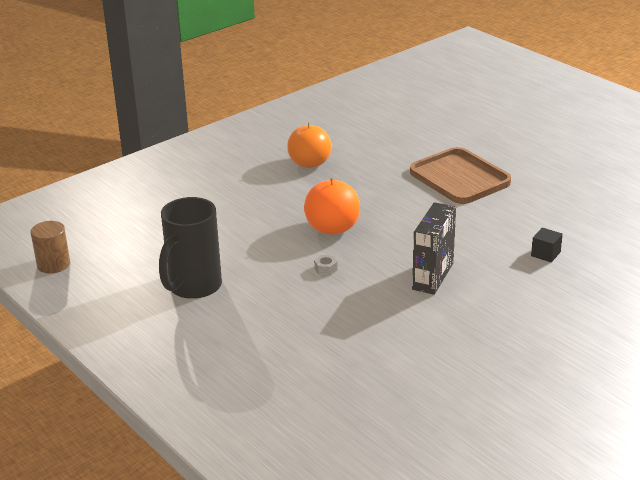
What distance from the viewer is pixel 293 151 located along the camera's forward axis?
164.3cm

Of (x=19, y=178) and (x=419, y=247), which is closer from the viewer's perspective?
(x=419, y=247)

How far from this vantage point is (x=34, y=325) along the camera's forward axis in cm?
137.8

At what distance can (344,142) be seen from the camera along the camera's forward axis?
1.736 meters

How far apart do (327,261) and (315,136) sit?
25.6 cm

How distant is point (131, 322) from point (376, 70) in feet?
2.540

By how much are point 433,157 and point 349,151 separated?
0.422ft

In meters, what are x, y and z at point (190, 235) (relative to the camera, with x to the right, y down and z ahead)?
(-0.153, -0.005, 1.353)

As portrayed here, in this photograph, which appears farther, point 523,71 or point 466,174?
point 523,71

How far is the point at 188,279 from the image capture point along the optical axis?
54.61 inches

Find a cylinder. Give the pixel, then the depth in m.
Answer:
(50, 247), 1.434 m

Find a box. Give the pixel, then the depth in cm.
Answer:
(433, 248), 136.2 cm

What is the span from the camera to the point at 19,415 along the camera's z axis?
2.142 metres

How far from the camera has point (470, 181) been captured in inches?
63.88

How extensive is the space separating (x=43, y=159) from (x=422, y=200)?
1647mm

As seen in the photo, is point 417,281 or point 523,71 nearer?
point 417,281

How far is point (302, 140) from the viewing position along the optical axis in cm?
163.5

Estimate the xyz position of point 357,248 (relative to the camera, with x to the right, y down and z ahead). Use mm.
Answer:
(49, 11, 1489)

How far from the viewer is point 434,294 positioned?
139.7cm
